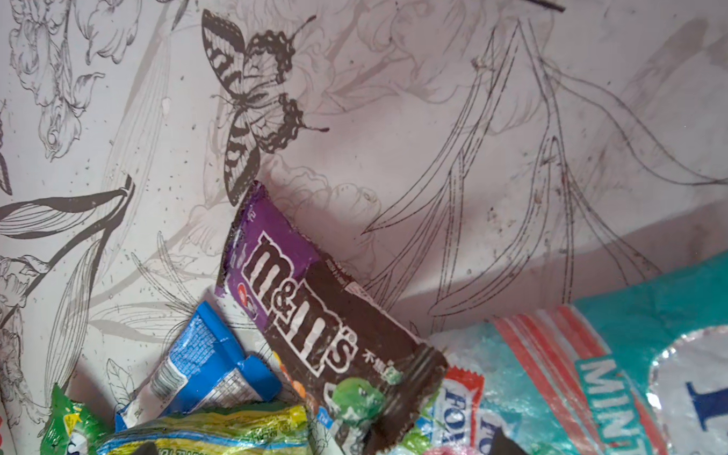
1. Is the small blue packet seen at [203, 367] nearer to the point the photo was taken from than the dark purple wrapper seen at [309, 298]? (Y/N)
N
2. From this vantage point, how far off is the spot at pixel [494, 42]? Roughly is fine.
15 cm
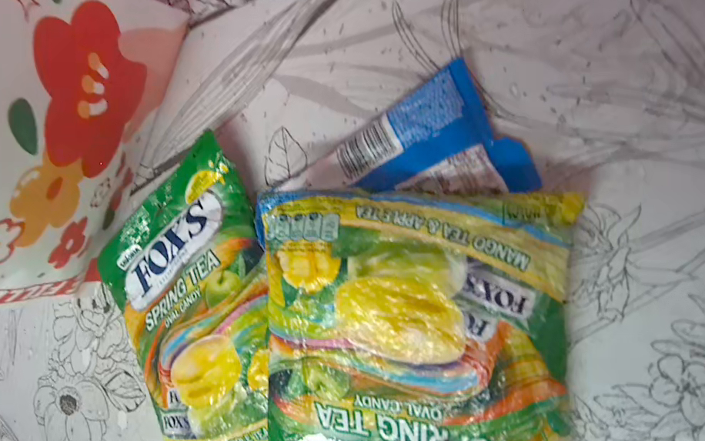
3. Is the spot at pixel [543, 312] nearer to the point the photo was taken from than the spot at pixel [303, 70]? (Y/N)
Y
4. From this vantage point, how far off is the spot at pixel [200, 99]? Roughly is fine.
33 cm
